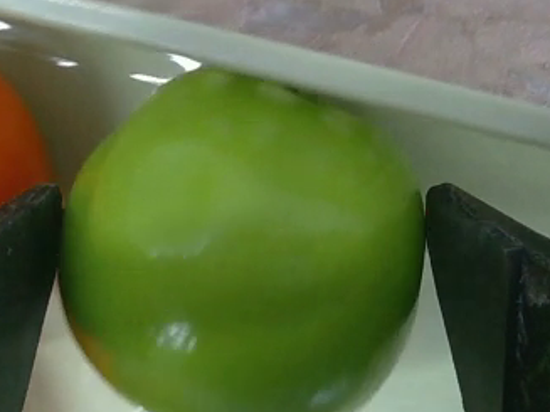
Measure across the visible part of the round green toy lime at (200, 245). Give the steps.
Physical size ≈ 7.2 cm
Edges: (66, 200), (409, 315)
Size in the image = √((409 - 66)² + (315 - 200)²) = 362 px
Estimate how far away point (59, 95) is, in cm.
18.9
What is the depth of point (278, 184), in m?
0.117
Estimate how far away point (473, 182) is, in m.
0.176
